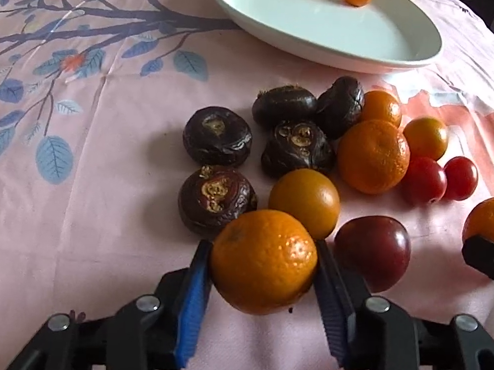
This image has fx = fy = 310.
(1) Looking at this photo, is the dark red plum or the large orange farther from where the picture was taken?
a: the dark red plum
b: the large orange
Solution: a
